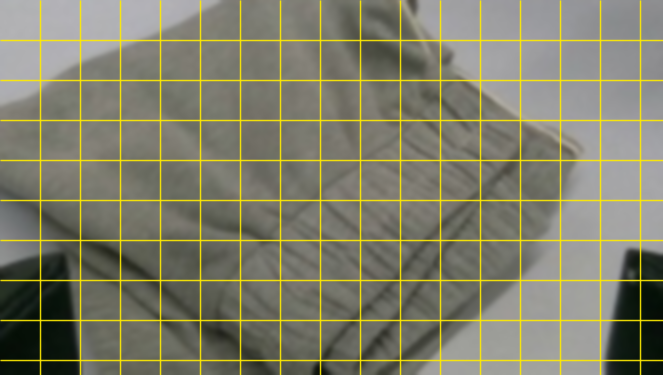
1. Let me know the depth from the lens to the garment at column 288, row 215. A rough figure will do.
22 cm.
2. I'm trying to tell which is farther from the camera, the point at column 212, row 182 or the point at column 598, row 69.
The point at column 598, row 69.
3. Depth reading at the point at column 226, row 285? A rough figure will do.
20 cm.
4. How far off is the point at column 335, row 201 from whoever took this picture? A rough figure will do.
23 cm.
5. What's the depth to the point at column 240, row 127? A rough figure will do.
26 cm.
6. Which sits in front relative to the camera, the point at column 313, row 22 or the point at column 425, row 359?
The point at column 425, row 359.
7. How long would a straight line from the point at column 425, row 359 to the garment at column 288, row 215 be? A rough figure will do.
8 cm.
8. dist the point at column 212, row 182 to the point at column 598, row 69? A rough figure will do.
25 cm.
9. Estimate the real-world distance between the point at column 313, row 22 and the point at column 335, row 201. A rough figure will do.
11 cm.
